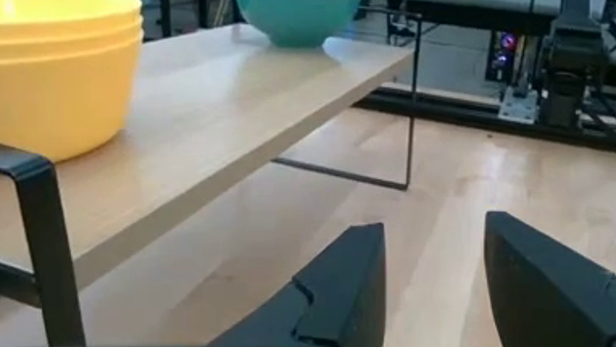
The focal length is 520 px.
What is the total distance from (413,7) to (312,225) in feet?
2.42

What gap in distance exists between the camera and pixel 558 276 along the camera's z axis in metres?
0.07

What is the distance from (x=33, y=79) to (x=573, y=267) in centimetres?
20.1

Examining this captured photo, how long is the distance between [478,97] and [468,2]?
271 millimetres

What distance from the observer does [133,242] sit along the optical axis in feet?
0.68

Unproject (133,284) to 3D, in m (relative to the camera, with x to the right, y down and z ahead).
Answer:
(-0.129, 0.083, 0.420)

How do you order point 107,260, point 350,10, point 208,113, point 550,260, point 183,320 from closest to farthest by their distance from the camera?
point 550,260 < point 107,260 < point 208,113 < point 183,320 < point 350,10

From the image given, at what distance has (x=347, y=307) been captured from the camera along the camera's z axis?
6.8 centimetres

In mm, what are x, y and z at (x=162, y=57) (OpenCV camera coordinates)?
(-117, -95, 438)

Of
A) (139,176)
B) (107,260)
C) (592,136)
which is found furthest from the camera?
(592,136)

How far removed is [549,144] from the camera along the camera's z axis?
2.369ft

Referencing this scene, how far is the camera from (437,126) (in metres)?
0.79

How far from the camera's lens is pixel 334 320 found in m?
0.07

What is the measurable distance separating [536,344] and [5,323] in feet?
1.30

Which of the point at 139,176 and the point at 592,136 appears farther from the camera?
the point at 592,136

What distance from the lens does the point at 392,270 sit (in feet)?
1.42

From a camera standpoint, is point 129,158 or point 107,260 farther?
point 129,158

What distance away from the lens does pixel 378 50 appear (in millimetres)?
504

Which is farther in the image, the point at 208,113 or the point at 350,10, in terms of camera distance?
the point at 350,10

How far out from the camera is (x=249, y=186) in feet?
1.90

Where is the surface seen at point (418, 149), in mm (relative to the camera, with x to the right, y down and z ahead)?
(150, -33, 694)

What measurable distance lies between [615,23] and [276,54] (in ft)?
3.68

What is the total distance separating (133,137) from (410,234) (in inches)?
11.18
